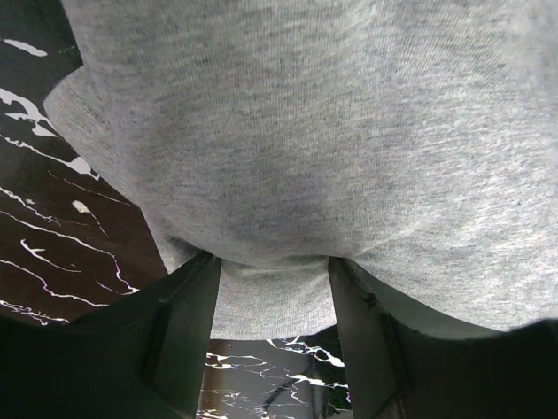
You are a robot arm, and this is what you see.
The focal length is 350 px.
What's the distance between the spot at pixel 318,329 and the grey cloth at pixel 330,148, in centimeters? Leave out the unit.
10.2

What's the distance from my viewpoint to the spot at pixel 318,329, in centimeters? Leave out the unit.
17.0

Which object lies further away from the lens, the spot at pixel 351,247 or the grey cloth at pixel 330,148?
spot at pixel 351,247

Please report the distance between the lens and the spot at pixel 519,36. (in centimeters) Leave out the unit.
9.0

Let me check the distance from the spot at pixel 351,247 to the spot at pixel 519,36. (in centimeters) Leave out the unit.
7.9

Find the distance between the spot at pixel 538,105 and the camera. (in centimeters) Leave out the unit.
10.2

